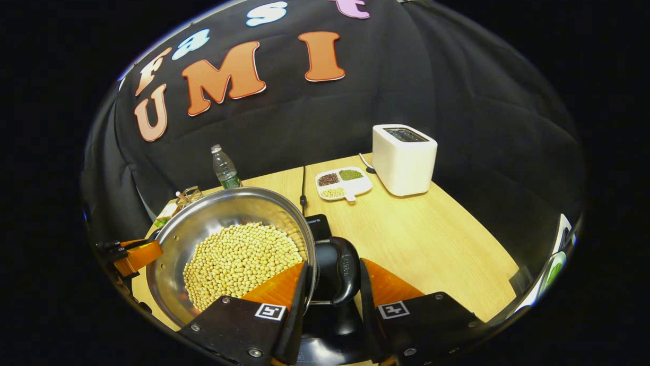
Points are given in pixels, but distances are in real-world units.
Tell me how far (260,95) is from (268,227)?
54.2 cm

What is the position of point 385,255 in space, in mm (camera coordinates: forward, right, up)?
(279, 114, -155)

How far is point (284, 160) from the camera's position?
0.689 meters

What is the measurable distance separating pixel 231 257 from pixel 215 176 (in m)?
0.603

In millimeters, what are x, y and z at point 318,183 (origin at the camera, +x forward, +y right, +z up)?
(520, -19, -2)

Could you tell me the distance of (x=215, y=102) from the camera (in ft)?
1.571

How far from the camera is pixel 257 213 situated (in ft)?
0.834

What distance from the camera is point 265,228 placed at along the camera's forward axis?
24.7 cm

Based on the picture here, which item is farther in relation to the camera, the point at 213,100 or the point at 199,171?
the point at 199,171

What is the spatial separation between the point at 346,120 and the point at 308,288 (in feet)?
2.155

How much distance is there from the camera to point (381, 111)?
2.072ft

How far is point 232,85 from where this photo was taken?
1.509 feet

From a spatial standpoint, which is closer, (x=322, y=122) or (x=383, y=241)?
(x=383, y=241)

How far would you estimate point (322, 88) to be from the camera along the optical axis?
54.9 cm

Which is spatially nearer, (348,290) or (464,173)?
(348,290)

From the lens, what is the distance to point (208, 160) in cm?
60.9

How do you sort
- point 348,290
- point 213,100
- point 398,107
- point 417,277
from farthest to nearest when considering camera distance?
point 398,107 > point 213,100 > point 417,277 > point 348,290

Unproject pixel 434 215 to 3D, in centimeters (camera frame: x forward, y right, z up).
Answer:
(33.1, 25.7, -8.6)

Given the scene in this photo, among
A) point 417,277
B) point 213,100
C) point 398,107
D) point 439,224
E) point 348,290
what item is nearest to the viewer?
point 348,290

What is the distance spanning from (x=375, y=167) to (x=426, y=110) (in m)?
0.488

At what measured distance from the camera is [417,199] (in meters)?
0.391

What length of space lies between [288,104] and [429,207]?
595 mm

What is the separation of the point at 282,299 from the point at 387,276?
75 millimetres
